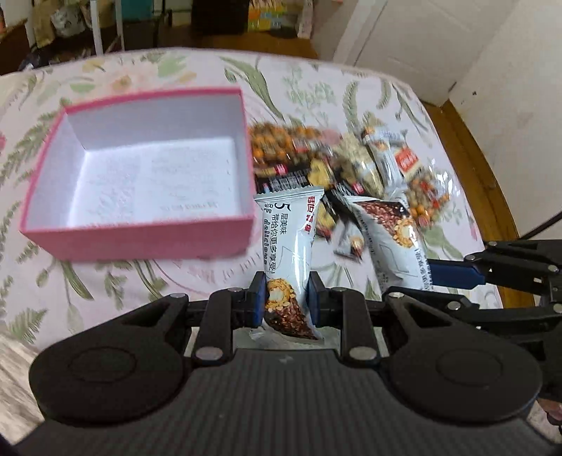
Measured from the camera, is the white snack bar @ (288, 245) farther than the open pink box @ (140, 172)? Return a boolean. false
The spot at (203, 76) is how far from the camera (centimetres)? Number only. 49.1
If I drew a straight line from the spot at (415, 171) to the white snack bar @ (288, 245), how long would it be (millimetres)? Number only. 399
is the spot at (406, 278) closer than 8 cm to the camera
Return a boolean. false
